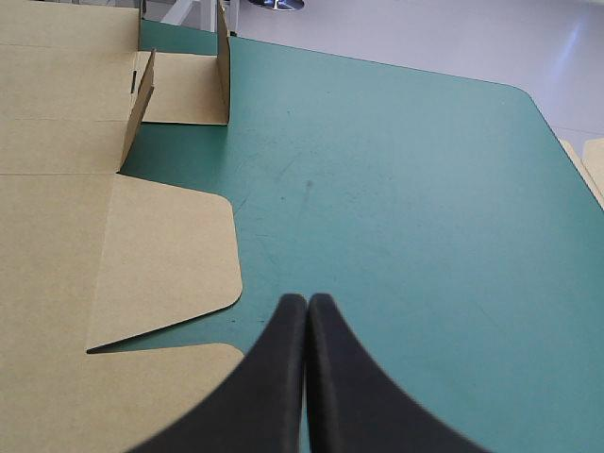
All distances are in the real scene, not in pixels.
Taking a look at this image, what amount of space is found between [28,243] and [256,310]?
0.174 metres

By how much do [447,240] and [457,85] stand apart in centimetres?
37.3

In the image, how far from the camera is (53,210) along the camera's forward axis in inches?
14.69

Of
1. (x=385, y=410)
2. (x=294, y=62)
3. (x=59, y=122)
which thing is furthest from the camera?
(x=294, y=62)

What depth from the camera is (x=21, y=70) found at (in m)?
0.542

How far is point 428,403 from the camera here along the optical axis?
292mm

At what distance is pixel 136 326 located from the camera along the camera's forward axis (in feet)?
0.990

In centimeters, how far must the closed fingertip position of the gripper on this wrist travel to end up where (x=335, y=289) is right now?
23.4

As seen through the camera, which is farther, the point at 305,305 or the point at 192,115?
the point at 192,115

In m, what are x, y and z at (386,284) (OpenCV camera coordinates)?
(0.067, 0.063, 0.366)

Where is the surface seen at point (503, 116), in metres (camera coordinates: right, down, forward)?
(0.279, -0.121, 0.645)

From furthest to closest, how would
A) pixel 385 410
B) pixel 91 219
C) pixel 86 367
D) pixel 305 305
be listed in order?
pixel 91 219 → pixel 86 367 → pixel 305 305 → pixel 385 410

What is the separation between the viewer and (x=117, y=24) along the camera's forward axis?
66.0 centimetres

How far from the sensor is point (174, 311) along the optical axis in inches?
12.39

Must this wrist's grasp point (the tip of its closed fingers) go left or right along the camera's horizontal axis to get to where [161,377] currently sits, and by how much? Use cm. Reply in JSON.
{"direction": "left", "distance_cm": 8.3}

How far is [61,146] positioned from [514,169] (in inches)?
18.84

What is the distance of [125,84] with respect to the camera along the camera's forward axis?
1.815ft

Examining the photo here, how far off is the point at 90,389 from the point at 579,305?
0.365m

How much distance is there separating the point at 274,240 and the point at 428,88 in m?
0.418

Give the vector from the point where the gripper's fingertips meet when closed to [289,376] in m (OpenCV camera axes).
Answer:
(-0.003, -0.003, -0.042)

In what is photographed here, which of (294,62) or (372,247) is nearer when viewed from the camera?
(372,247)

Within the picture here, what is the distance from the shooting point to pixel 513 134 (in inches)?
23.93

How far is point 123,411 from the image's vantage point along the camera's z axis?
10.13 inches

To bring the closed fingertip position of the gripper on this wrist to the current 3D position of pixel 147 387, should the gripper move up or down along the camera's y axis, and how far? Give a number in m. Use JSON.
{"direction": "down", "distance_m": 0.073}

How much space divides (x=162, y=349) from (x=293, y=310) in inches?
8.39

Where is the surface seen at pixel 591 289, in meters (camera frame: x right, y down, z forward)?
(0.247, 0.072, 0.400)
